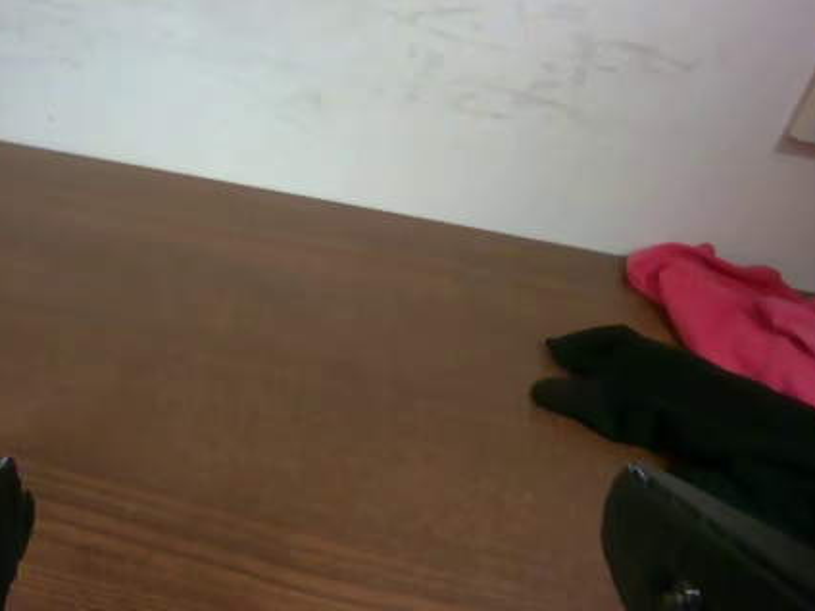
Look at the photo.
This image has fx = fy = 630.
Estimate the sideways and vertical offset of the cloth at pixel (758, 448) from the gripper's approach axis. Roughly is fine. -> 24 cm to the right; 16 cm down
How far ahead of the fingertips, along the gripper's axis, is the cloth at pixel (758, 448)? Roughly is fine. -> 20 cm
